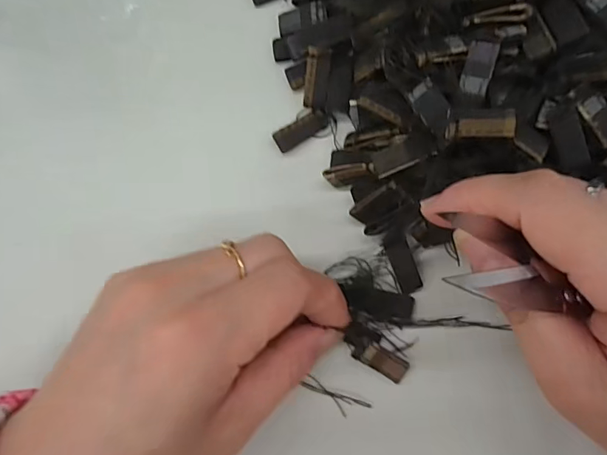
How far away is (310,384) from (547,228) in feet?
0.37

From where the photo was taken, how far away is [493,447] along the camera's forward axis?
0.18 meters

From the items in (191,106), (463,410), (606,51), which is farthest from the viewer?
(191,106)

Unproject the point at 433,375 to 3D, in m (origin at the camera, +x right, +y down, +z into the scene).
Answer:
(0.052, 0.058, 0.181)

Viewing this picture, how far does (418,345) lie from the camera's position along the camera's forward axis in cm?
18.3

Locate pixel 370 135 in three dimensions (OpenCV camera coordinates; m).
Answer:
(0.027, -0.037, 0.184)

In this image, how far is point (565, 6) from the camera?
0.504ft

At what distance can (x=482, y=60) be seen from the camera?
6.16 inches

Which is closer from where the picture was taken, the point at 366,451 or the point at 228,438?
the point at 228,438

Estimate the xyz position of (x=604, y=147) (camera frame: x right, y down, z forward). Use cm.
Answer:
(10.8, -2.8, 15.9)

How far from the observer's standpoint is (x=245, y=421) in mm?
155

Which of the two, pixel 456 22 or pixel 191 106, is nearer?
pixel 456 22

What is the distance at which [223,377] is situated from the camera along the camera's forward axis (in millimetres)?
133

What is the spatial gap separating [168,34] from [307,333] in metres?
0.15

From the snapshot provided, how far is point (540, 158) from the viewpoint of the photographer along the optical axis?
6.38 inches

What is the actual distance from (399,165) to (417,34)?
0.165ft

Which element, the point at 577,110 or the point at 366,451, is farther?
the point at 366,451

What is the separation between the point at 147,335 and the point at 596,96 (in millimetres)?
167

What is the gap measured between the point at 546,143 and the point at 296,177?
9.9cm

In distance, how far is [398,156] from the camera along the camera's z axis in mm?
170

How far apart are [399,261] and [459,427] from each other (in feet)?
0.23

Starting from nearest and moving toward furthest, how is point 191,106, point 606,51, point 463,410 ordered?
point 606,51 < point 463,410 < point 191,106

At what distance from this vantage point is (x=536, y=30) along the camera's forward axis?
157 millimetres
